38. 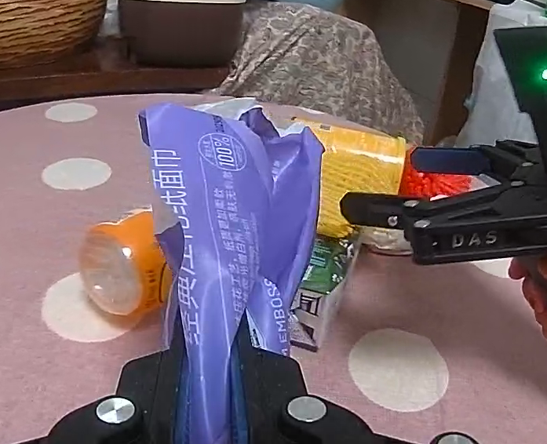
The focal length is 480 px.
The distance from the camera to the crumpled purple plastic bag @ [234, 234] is one hundred twenty millimetres.
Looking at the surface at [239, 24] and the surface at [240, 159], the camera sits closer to the surface at [240, 159].
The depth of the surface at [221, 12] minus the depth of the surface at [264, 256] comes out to six hundred fifty millimetres.
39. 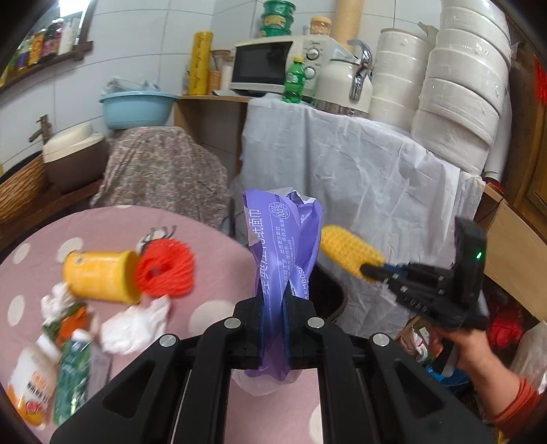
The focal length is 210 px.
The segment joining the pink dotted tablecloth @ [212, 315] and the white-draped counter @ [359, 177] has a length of four hundred thirty-four millimetres.
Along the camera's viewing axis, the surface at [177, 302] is two hundred forty millimetres out.
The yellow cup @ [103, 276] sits one hundred seventy-nine millimetres from the camera.
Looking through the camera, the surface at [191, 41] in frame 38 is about seven hundred eighty-six millimetres away.
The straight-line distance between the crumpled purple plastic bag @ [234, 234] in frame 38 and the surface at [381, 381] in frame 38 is one hundred ninety-eight millimetres.
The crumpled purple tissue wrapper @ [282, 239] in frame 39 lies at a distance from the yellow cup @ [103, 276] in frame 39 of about two hundred seventeen millimetres.
